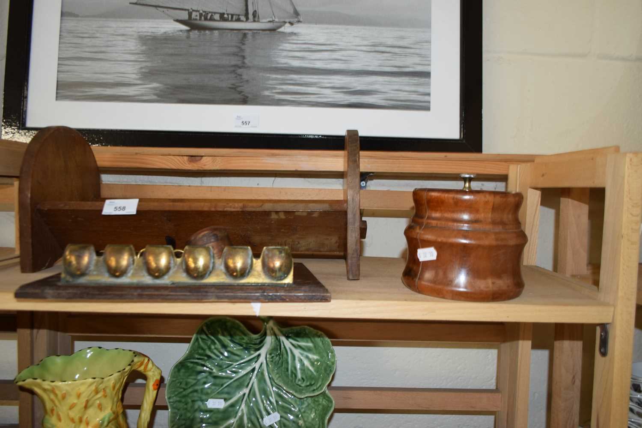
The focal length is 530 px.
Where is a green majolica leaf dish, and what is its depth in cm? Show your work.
Position in the image: (251, 378)
Endpoints: (167, 384), (334, 371)
Size in pixels = sqrt((334 - 167)^2 + (384 - 371)^2) = 168 px
Physical size: about 24.4 cm
Depth = focal length * physical size / size in pixels = 530 * 24.4 / 168 = 77.0 cm
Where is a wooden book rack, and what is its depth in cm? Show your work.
Position in the image: (155, 219)
Endpoints: (19, 199), (365, 227)
Size in pixels = sqrt((365 - 19)^2 + (227 - 199)^2) = 347 px
Physical size: about 41.6 cm
Depth = focal length * physical size / size in pixels = 530 * 41.6 / 347 = 63.5 cm
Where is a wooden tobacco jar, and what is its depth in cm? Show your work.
Position in the image: (465, 244)
Endpoints: (405, 227), (520, 259)
Size in pixels = sqrt((520 - 405)^2 + (259 - 227)^2) = 119 px
Physical size: about 12.6 cm
Depth = focal length * physical size / size in pixels = 530 * 12.6 / 119 = 56.1 cm
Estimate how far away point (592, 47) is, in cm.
87.1
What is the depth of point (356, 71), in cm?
83.2
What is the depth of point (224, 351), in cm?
78.6
